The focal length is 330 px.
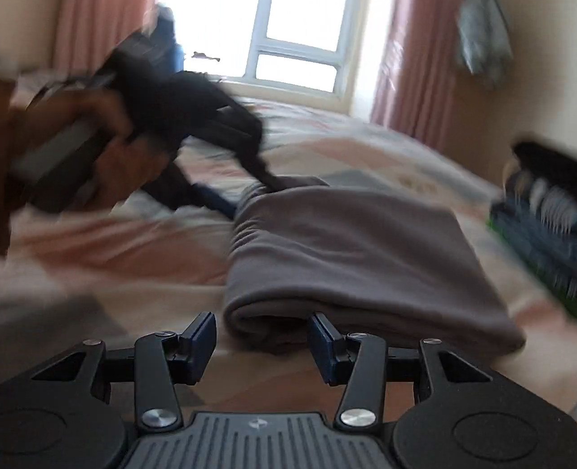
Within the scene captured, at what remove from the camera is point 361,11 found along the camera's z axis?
2361mm

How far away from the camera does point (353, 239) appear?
268 mm

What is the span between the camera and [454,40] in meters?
1.639

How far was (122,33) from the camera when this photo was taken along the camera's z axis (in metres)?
1.636

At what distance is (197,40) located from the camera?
2.418 meters

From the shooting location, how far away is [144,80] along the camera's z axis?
206mm

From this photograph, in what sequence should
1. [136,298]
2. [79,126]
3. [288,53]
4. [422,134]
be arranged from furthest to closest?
[288,53], [422,134], [136,298], [79,126]

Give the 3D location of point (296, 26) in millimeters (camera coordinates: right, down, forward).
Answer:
(107, -1766, 2483)

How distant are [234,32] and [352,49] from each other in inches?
39.55

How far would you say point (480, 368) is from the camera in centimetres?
7.2

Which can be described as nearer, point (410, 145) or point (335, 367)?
point (335, 367)

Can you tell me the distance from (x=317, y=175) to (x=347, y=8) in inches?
102.59

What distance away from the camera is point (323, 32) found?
8.209 feet

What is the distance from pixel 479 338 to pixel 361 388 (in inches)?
6.65

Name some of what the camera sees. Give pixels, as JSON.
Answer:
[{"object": "window", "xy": [299, 15]}]

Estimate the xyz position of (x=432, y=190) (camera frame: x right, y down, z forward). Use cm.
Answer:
(27.2, -8.3, 59.4)

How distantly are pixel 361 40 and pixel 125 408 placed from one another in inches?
117.36

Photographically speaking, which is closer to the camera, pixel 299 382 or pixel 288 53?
pixel 299 382
